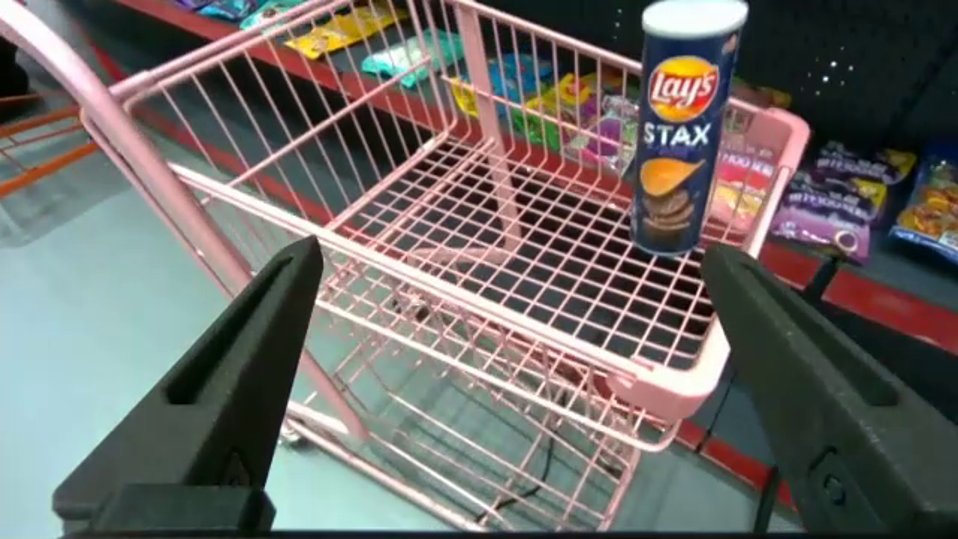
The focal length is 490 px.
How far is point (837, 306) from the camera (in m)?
0.591
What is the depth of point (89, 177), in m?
1.531
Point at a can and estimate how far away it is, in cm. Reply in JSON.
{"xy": [693, 27], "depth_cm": 32.7}
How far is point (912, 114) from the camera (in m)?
0.678
